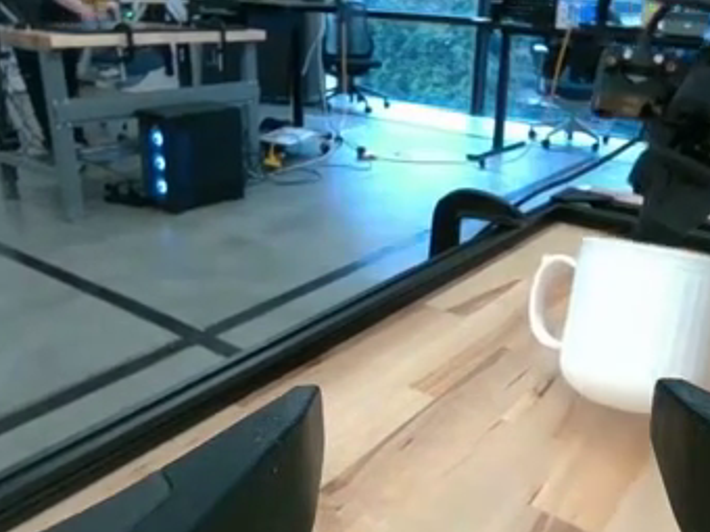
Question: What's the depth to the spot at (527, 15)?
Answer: 4.12 m

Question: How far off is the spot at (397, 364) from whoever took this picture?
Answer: 0.48 m

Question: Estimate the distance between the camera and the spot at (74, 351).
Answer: 2.12 m

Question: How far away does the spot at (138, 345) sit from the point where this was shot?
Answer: 2.16 m

